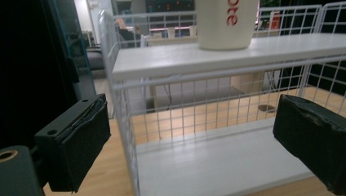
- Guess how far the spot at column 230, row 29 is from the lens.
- 20.3 cm
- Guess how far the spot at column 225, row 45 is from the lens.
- 21.1 cm
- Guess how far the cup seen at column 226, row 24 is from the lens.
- 20.1 cm
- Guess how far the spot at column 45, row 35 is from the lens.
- 98.0 cm
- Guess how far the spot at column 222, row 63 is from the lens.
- 16.9 cm
